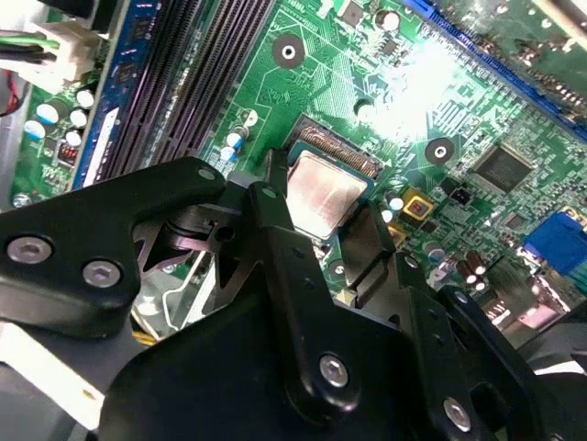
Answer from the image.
(1) I want to know how far the cpu at (x=323, y=188) is from the camera.
Solution: About 5.9 inches
(2) I want to know how far the surface at (x=533, y=100) is from the camera.
Solution: About 5.2 inches
(3) I want to know how far the surface at (x=42, y=344) is from the camera.
Solution: About 2.4 inches
(4) I want to know how far the surface at (x=304, y=46) is from the camera.
Solution: About 5.3 inches
